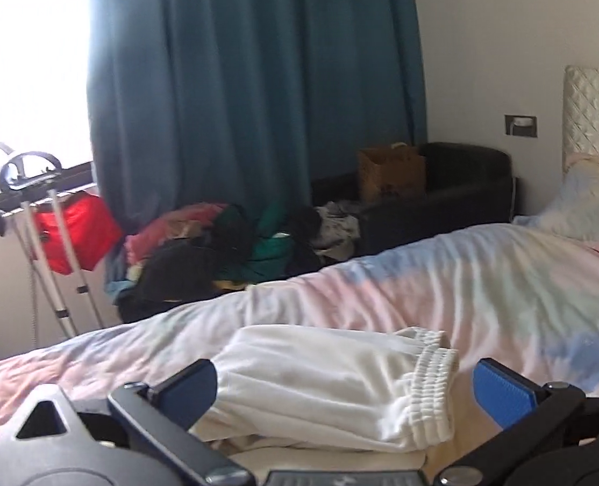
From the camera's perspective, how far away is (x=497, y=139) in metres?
1.496

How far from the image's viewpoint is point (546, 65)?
112.0cm

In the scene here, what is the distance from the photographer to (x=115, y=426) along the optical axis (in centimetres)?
7.9

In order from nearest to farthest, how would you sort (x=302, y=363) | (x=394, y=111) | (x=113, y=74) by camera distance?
(x=302, y=363), (x=113, y=74), (x=394, y=111)

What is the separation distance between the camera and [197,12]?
4.975 ft

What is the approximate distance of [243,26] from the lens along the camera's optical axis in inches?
62.66

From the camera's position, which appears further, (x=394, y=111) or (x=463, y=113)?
(x=394, y=111)

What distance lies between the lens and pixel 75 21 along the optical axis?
1502 mm

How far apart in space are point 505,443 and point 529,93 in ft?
5.093

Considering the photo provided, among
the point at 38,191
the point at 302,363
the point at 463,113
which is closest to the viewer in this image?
the point at 302,363

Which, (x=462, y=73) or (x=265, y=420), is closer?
(x=265, y=420)

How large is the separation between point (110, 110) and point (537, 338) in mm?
1703

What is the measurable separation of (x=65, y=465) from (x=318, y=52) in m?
1.919

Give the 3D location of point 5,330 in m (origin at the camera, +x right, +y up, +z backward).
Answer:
(-1.552, -0.413, -1.633)

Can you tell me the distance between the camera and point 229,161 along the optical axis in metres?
1.747

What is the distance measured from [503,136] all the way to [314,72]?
2.933 feet

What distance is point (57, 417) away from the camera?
0.239ft

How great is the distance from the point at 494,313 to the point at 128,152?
4.990 ft

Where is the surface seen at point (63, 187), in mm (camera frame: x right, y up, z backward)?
(-1103, 272, -1619)

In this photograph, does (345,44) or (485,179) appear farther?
(345,44)

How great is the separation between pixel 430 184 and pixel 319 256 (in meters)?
0.689

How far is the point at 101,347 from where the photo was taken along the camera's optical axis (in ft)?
2.367

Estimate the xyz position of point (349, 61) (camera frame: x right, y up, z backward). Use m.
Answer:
(0.218, 0.879, -1.778)
